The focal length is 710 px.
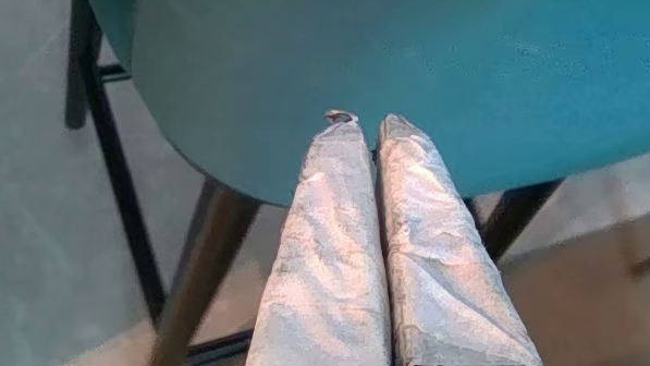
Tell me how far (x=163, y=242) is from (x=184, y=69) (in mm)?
653

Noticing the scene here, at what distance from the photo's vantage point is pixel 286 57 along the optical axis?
22.5cm

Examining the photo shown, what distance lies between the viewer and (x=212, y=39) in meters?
0.238

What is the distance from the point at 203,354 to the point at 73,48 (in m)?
0.348

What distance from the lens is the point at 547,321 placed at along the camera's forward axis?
3.250 feet

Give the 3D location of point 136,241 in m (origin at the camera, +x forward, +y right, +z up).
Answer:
(0.696, -0.186, -0.057)

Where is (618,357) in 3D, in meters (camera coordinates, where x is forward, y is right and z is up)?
(0.996, 0.409, -0.243)

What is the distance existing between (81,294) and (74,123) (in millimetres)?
223

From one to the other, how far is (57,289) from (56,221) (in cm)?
8.6

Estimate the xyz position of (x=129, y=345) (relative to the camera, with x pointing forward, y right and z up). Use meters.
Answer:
(0.831, -0.231, -0.192)

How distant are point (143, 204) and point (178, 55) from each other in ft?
2.201

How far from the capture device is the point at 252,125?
0.898 ft

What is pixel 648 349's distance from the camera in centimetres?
101.5

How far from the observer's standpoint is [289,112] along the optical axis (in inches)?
10.02

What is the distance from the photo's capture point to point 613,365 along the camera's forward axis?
0.989 meters

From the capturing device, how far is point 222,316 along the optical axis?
0.876 meters

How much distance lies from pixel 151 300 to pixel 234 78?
46.6cm

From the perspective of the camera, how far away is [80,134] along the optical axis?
92.4 centimetres
